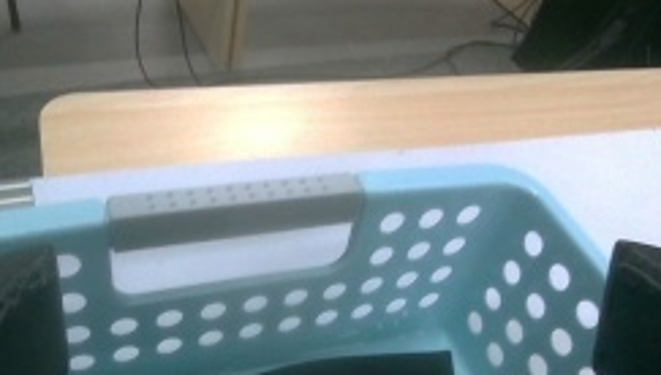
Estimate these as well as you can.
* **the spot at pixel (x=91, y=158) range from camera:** 0.32 m
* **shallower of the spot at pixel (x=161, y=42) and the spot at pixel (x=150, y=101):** The spot at pixel (x=150, y=101)
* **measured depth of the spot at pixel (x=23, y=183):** 1.11 m
